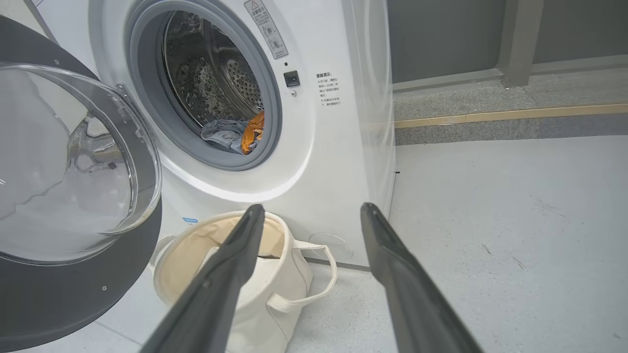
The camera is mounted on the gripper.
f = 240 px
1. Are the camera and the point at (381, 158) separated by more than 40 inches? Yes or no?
no
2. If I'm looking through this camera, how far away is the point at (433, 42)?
Roughly 39.6 inches.
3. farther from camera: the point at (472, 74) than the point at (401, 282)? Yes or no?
yes
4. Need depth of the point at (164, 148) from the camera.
It's about 23.0 inches away.
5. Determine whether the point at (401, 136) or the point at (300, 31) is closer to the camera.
The point at (300, 31) is nearer.
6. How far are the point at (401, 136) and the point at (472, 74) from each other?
Estimated: 16.9 inches.
